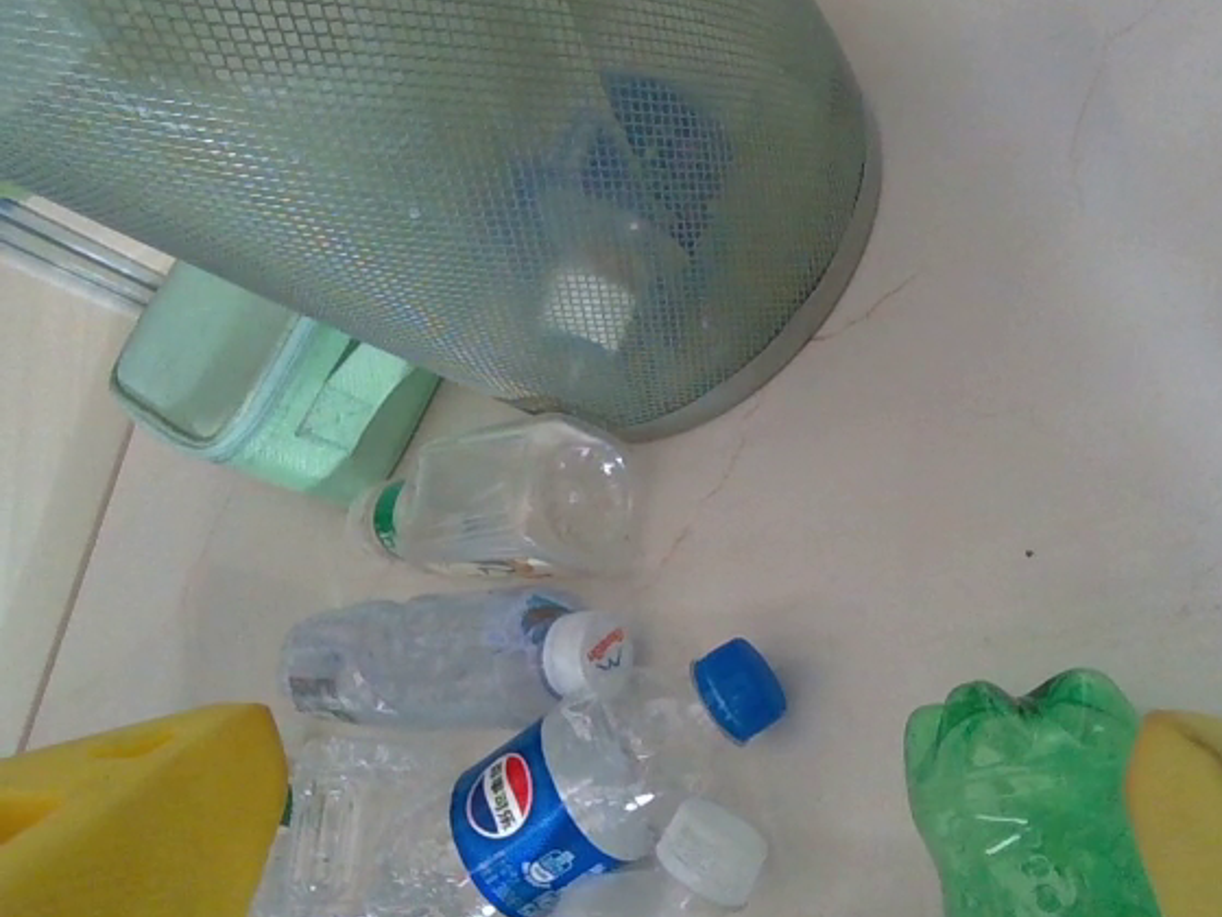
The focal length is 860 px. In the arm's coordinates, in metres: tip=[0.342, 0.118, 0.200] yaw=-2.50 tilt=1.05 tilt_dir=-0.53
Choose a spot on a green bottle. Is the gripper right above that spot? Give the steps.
Green bottle: at (1015, 780)
Going straight down, the gripper lands at: (1032, 813)
Gap right in the picture ≈ -0.003 m
Gap up in the picture ≈ 0.007 m
Picture right, in the arm's axes = (cos(yaw), sin(yaw)) = (cos(-2.50), sin(-2.50)) = (-0.801, -0.598)
Picture up, in the arm's axes = (-sin(yaw), cos(yaw)) = (0.598, -0.801)
Move = gap right · picture right + gap up · picture up = -0.003 · (-0.801, -0.598) + 0.007 · (0.598, -0.801) = (0.007, -0.004) m
Target = tip + move = (0.342, 0.118) + (0.007, -0.004) = (0.349, 0.114) m
Length of the move = √(0.007² + (-0.004)²) = 0.008 m
Lined up (within 0.02 m)? 0.008 < 0.02, so yes
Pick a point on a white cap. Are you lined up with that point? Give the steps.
White cap: at (710, 848)
Going straight down, the gripper lands at: (1032, 813)
Gap right in the picture ≈ -0.097 m
Gap up in the picture ≈ -0.006 m
Picture right, in the arm's axes = (cos(yaw), sin(yaw)) = (cos(-2.50), sin(-2.50)) = (-0.801, -0.598)
Picture up, in the arm's axes = (-sin(yaw), cos(yaw)) = (0.598, -0.801)
Move = gap right · picture right + gap up · picture up = -0.097 · (-0.801, -0.598) + (-0.006) · (0.598, -0.801) = (0.074, 0.063) m
Target = tip + move = (0.342, 0.118) + (0.074, 0.063) = (0.416, 0.181) m
Length of the move = √(0.074² + 0.063²) = 0.097 m
Lined up (within 0.02 m)? 0.097 ≥ 0.02, so no
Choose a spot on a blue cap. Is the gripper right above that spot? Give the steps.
Blue cap: at (734, 682)
Going straight down, the gripper lands at: (1032, 813)
Gap right in the picture ≈ -0.093 m
Gap up in the picture ≈ 0.043 m
Picture right, in the arm's axes = (cos(yaw), sin(yaw)) = (cos(-2.50), sin(-2.50)) = (-0.801, -0.598)
Picture up, in the arm's axes = (-sin(yaw), cos(yaw)) = (0.598, -0.801)
Move = gap right · picture right + gap up · picture up = -0.093 · (-0.801, -0.598) + 0.043 · (0.598, -0.801) = (0.100, 0.021) m
Target = tip + move = (0.342, 0.118) + (0.100, 0.021) = (0.442, 0.139) m
Length of the move = √(0.100² + 0.021²) = 0.102 m
Lined up (within 0.02 m)? 0.102 ≥ 0.02, so no
